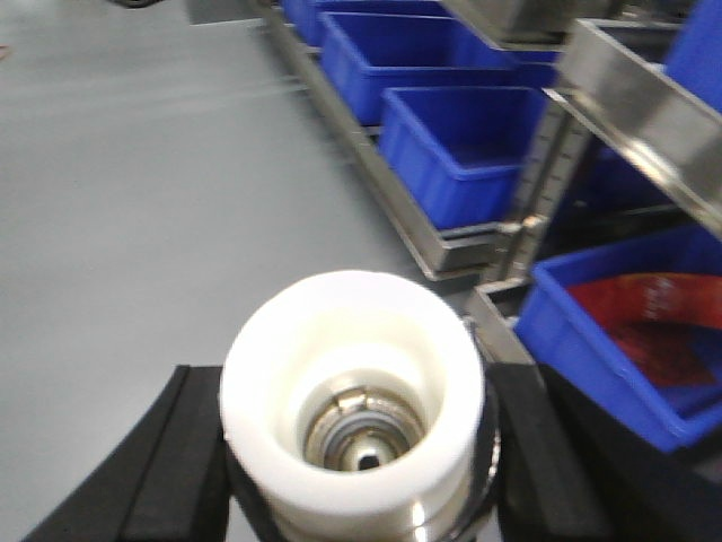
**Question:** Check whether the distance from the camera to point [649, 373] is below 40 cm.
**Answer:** no

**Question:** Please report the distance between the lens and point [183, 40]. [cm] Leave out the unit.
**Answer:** 230.6

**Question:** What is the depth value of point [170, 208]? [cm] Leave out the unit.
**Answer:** 167.6

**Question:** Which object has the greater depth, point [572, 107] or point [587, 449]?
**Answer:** point [572, 107]

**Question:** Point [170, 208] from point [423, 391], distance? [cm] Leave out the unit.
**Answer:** 166.9

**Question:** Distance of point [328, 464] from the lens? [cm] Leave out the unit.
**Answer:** 11.1

